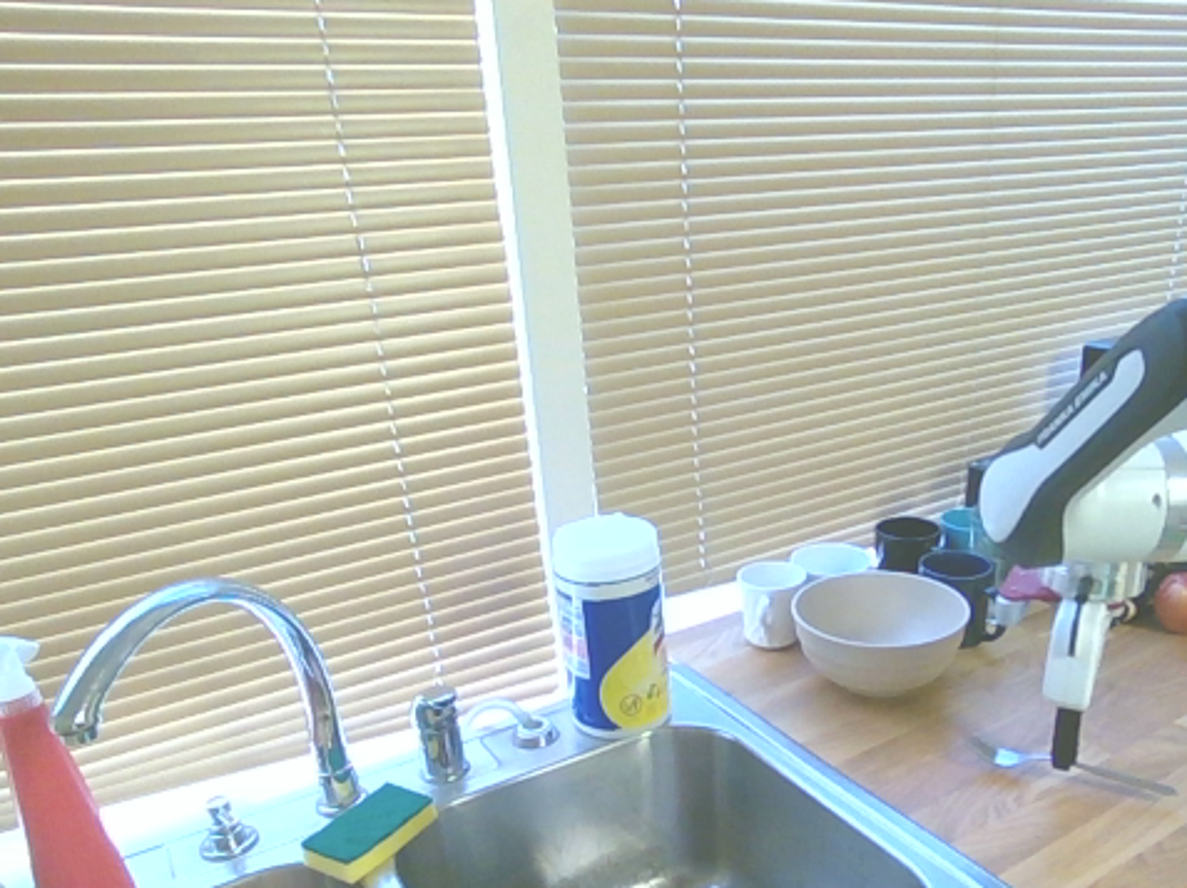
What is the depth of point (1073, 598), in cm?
76.5
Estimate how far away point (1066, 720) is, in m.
0.870
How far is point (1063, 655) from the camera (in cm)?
77.3
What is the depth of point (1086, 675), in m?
0.768
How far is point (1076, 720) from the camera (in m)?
0.866
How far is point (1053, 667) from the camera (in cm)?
77.8
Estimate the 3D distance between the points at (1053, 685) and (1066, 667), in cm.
1.8
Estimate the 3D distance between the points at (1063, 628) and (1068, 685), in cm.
4.6
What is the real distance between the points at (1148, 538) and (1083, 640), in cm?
10.7
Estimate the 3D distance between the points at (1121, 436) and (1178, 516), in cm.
13.6
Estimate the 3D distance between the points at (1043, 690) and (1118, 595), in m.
0.103
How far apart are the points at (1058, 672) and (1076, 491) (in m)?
0.189
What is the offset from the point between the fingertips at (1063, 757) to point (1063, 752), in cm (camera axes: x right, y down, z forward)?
-0.4, -0.6, -1.0
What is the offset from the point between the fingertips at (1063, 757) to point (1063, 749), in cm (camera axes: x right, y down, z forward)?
-0.5, -0.9, -1.2
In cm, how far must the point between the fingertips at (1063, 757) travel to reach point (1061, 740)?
2.5
